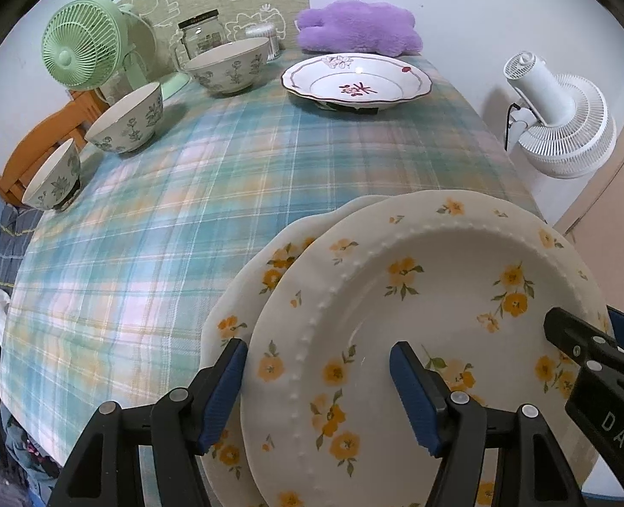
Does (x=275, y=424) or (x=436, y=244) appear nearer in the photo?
(x=275, y=424)

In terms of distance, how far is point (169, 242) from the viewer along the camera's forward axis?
0.19 metres

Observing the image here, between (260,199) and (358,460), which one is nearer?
(358,460)

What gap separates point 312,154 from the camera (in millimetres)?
222

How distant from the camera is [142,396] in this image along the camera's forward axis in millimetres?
129

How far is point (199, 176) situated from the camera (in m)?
0.23

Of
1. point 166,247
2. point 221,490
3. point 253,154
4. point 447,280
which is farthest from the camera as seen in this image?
point 253,154

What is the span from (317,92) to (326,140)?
10.0 cm

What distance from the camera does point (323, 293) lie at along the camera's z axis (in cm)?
10.6

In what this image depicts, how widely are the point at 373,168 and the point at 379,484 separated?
0.21m

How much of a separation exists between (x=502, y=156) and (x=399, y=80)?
16.1 centimetres

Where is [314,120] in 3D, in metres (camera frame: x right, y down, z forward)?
(0.002, -0.141, 0.253)

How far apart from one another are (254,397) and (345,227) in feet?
0.27

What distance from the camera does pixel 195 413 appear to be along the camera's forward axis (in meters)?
0.06

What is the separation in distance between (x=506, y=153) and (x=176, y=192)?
341 millimetres

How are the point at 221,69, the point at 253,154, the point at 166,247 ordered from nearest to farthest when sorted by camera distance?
the point at 166,247 < the point at 253,154 < the point at 221,69

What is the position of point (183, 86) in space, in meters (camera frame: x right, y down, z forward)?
(-0.253, -0.338, 0.398)

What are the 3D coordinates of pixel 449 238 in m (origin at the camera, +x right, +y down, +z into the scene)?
(0.066, -0.008, 0.114)

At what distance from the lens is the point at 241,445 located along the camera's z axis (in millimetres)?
87

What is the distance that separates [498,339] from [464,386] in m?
0.03

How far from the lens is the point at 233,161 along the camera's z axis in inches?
9.10

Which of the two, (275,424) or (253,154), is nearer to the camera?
(275,424)

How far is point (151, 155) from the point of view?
0.879 ft
